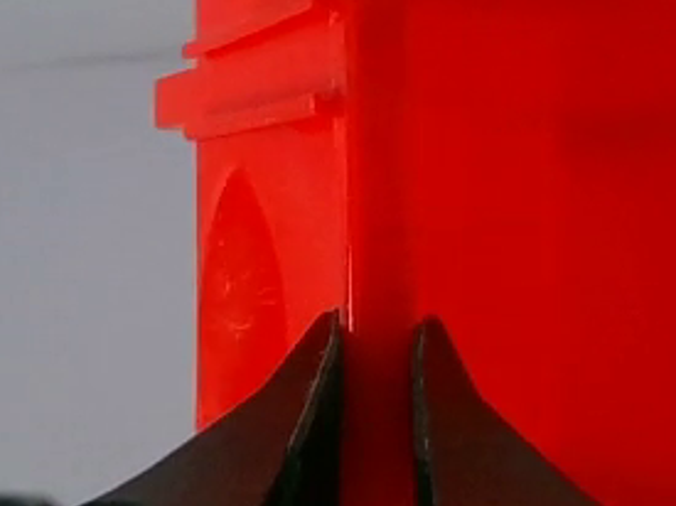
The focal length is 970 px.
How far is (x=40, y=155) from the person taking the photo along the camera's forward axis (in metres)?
0.671

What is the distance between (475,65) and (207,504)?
0.167 metres

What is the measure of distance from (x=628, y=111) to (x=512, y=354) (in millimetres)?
65

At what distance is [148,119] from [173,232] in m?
0.087

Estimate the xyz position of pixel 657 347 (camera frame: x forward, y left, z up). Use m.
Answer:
(0.223, -0.076, -0.022)

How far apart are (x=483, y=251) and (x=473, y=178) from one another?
0.018m

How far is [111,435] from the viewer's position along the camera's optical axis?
62.1cm

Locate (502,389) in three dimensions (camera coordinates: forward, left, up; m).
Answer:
(0.229, -0.040, -0.032)

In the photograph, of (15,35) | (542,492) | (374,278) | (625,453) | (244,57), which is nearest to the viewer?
(542,492)

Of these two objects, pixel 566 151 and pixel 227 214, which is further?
pixel 566 151

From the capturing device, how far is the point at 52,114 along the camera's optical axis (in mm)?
683

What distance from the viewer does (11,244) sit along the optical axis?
650 millimetres

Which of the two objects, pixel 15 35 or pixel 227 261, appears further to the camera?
pixel 15 35

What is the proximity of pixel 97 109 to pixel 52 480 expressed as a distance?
0.253m

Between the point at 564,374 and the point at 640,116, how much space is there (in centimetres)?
6.5

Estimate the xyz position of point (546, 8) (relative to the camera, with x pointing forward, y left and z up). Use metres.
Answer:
(0.223, -0.050, 0.058)

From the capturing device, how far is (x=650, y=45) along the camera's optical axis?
0.728ft

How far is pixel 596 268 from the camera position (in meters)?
0.232

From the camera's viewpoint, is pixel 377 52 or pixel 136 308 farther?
pixel 136 308

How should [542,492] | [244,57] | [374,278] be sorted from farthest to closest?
[244,57] → [374,278] → [542,492]

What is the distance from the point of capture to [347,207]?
12.8cm

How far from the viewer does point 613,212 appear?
0.755 feet

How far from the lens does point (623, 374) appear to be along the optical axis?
8.98 inches
